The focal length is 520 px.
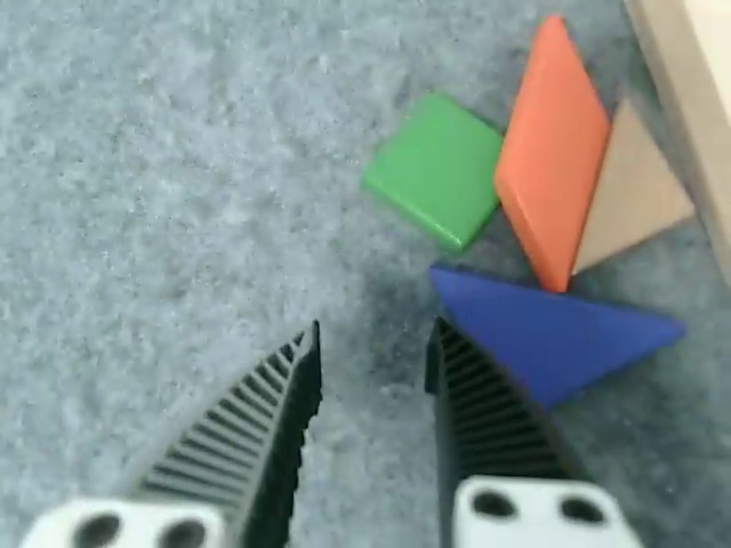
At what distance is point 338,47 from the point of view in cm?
15.7

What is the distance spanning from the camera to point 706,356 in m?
0.124

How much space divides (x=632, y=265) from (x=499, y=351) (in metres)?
0.041

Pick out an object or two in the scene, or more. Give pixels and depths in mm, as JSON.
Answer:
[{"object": "orange parallelogram", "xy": [551, 150], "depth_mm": 121}, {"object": "dark blue triangle", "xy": [548, 333], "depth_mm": 122}, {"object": "tan triangle", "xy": [634, 200], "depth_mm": 124}, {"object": "green square", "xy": [436, 170], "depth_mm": 133}]

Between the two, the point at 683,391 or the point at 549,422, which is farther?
the point at 683,391

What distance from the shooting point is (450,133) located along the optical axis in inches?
5.27

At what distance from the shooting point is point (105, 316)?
0.536 feet

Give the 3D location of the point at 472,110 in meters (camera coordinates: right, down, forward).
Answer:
(0.033, -0.044, 0.145)

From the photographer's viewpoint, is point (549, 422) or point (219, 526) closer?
point (219, 526)

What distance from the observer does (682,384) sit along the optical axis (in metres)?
0.125

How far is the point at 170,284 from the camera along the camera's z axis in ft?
0.523

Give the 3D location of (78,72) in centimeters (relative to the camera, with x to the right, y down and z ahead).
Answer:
(-9.5, -6.8, 18.1)

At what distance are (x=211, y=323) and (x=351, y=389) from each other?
46mm

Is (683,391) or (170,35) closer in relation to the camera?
(683,391)

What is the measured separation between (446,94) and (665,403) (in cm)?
9.8

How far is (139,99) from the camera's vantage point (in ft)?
0.564

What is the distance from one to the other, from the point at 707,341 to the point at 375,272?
83mm

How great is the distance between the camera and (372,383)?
14.0 cm
